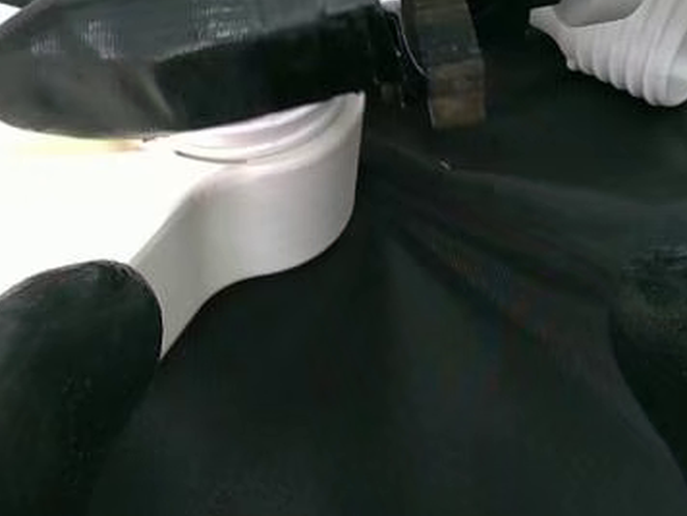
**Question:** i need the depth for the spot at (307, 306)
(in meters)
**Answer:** 0.185 meters

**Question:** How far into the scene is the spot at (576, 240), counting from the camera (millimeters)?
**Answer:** 197 millimeters

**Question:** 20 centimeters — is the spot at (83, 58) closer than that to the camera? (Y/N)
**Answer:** Y

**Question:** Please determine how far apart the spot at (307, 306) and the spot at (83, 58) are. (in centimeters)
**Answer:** 8.6 centimeters

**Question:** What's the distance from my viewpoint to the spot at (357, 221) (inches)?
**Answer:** 8.0 inches

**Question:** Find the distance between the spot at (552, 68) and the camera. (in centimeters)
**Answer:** 24.4 centimeters

